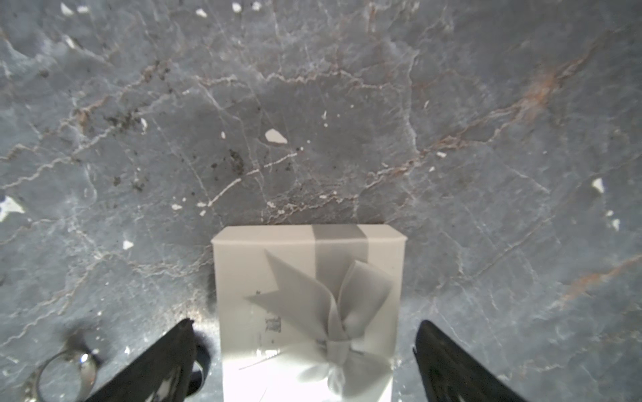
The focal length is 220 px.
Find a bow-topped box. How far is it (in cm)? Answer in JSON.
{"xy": [308, 282], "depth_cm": 8.7}
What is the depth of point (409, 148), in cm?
10.1
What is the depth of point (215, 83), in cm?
9.0
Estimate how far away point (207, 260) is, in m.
0.101
